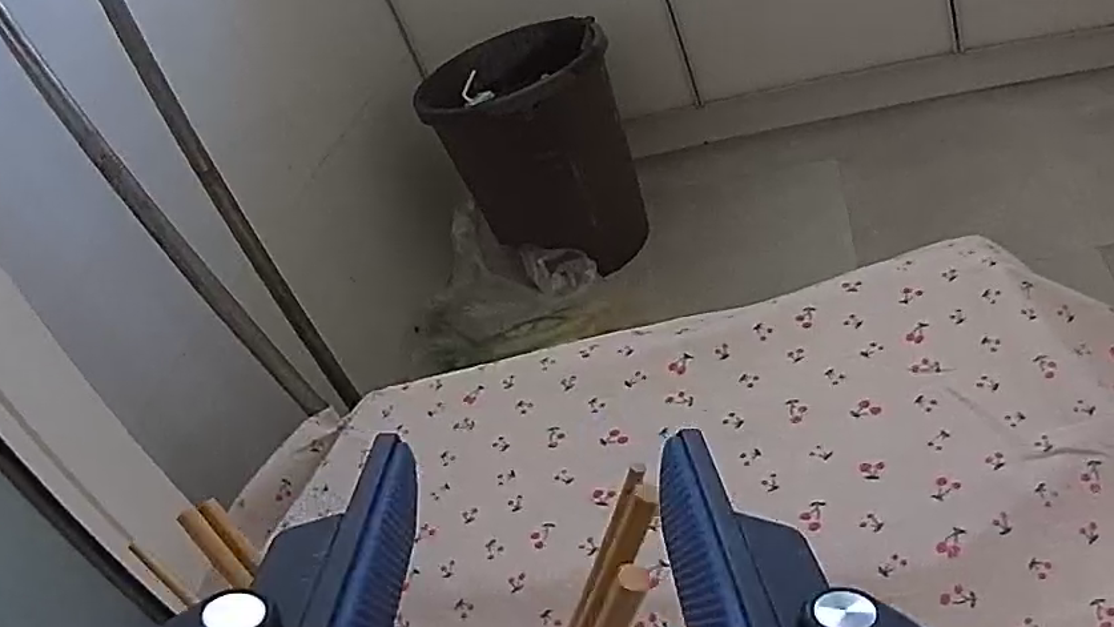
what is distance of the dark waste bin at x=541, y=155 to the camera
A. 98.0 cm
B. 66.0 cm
A
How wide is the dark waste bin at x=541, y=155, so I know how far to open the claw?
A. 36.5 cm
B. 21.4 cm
B
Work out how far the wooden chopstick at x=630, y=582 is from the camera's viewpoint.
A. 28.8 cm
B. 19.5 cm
B
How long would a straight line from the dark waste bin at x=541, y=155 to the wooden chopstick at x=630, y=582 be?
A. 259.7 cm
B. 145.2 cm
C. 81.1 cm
C
